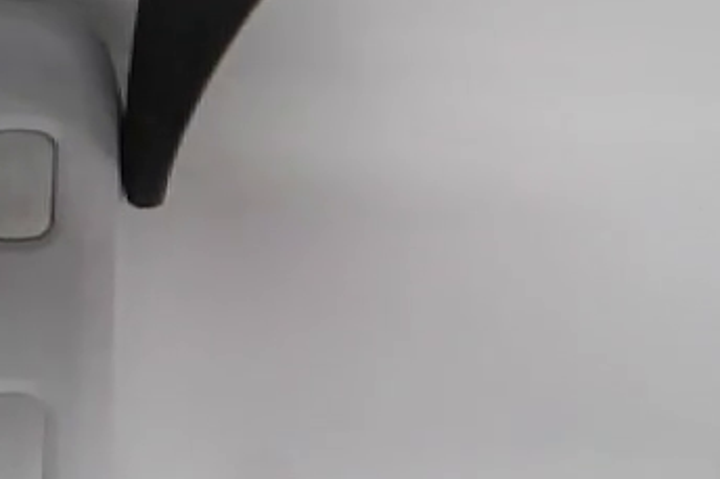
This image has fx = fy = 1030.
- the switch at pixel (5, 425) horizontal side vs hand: Left
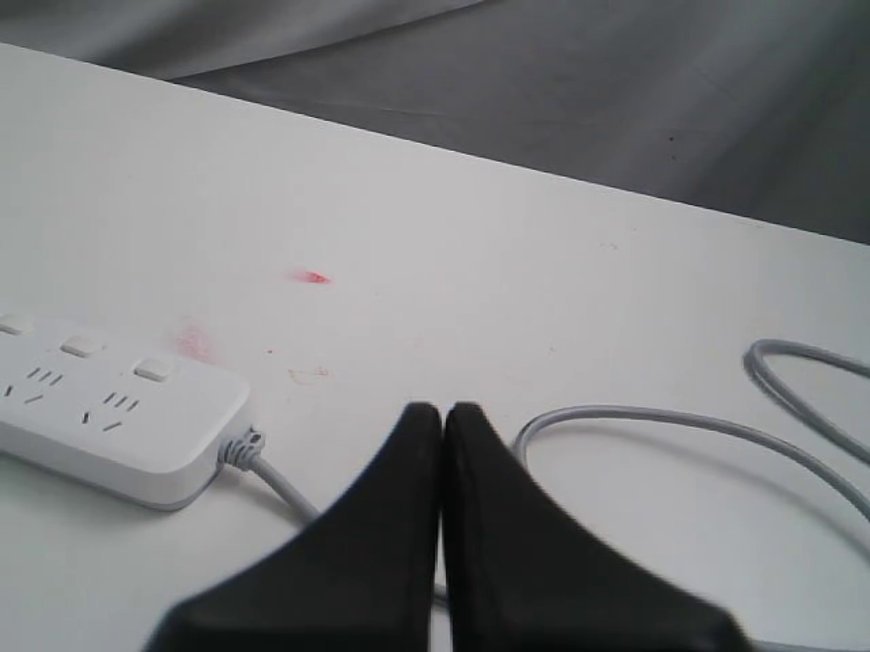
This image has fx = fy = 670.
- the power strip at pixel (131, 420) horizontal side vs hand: Left
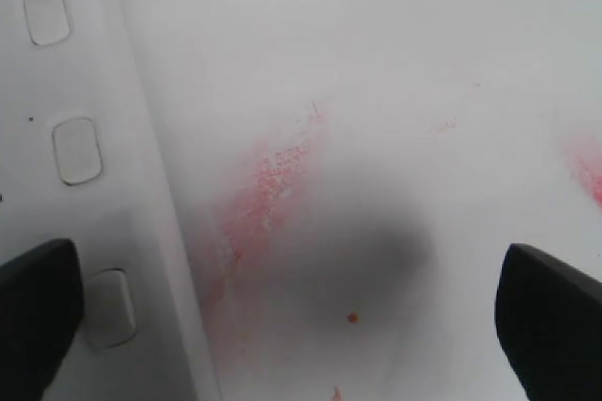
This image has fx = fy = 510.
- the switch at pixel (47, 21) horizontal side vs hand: Left
